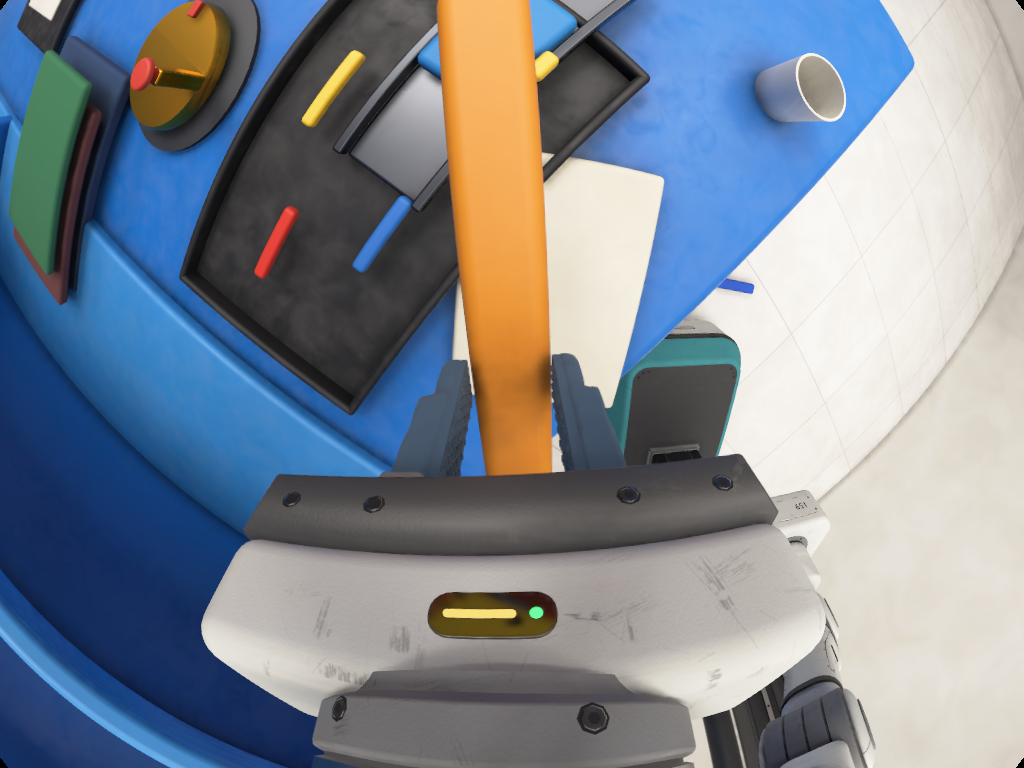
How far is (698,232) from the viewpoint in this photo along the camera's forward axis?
0.376 meters

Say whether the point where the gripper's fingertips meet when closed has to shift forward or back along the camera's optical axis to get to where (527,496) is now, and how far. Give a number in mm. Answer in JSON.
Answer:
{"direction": "back", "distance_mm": 92}

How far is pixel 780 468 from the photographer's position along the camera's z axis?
1.571 metres

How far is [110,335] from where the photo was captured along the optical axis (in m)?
0.394

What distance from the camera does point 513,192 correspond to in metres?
0.124

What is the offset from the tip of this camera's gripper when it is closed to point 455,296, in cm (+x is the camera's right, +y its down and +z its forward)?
(-6.3, -9.5, 25.5)

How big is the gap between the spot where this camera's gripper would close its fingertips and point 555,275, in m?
0.248

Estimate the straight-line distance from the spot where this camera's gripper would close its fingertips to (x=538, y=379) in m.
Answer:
0.012

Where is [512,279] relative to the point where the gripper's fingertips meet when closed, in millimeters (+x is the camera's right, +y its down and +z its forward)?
(1, -36, -24)

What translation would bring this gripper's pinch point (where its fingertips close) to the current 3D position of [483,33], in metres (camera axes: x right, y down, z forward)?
(-0.010, -0.120, -0.070)

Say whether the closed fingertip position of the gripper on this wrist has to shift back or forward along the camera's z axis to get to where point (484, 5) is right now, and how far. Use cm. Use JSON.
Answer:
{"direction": "back", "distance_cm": 7.7}

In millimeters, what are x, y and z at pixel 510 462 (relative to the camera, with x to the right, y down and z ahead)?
(-1, 38, 183)

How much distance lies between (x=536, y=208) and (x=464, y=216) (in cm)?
2.6

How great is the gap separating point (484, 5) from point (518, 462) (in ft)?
0.647

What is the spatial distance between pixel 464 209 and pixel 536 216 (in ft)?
0.086

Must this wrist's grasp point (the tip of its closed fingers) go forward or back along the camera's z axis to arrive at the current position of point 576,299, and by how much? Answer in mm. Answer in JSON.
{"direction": "forward", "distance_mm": 230}

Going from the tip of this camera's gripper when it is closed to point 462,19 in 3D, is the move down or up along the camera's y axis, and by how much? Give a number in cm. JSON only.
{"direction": "up", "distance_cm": 12.6}

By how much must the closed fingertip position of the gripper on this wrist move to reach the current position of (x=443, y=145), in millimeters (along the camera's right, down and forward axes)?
(-65, -225, 149)

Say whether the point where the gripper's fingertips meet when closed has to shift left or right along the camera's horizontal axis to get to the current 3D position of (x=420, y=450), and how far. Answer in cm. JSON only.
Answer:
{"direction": "left", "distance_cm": 2.6}

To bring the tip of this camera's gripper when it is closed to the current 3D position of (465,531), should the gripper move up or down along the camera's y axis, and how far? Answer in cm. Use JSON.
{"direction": "down", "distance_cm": 2.9}
